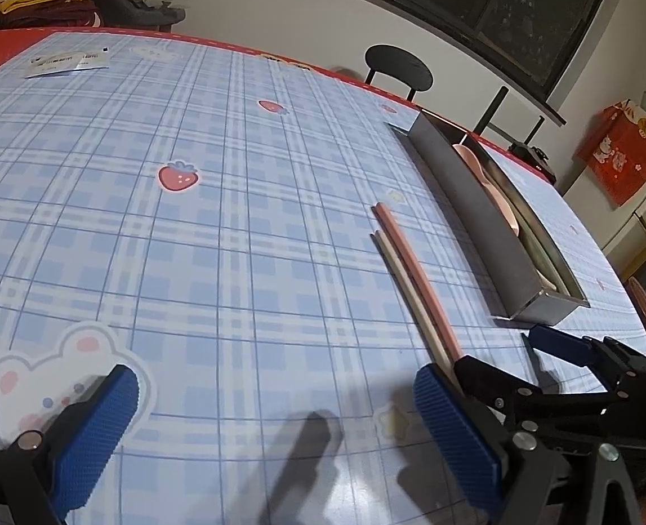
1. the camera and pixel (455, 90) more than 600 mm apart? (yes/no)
yes
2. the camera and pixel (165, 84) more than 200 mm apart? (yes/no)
yes
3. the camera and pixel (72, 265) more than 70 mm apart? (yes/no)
yes
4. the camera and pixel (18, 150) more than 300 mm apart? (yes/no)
no
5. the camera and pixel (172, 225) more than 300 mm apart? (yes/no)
no
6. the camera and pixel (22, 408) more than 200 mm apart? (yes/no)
no
